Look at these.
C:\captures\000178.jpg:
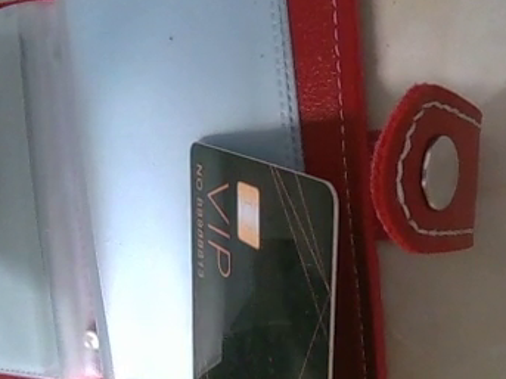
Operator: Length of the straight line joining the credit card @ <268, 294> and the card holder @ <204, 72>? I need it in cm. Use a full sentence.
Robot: The distance from the credit card @ <268, 294> to the card holder @ <204, 72> is 4.8 centimeters.
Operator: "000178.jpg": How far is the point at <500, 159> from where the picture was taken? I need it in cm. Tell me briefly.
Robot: The depth of the point at <500, 159> is 9.9 centimeters.
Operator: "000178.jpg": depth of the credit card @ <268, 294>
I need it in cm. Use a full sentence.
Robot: From the lens, the credit card @ <268, 294> is about 10.2 centimeters away.
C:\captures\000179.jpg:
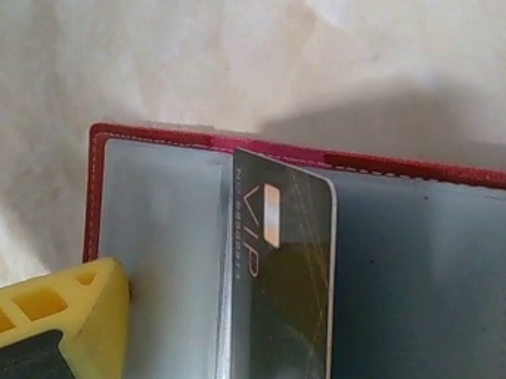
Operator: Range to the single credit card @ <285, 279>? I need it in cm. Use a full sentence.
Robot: The image puts the single credit card @ <285, 279> at a depth of 10.4 centimeters.
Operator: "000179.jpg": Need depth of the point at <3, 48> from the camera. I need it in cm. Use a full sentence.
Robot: Looking through the camera, the point at <3, 48> is about 24.7 centimeters away.
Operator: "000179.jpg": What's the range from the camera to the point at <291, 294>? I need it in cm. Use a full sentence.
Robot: From where the picture was taken, the point at <291, 294> is about 10.1 centimeters away.
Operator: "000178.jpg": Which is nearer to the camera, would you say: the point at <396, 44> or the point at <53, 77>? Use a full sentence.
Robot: Comparing the point at <396, 44> and the point at <53, 77>, the smaller distance from the camera belongs to the point at <396, 44>.
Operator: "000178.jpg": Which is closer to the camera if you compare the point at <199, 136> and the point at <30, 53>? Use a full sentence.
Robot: Between the point at <199, 136> and the point at <30, 53>, the lens is nearest to the point at <199, 136>.
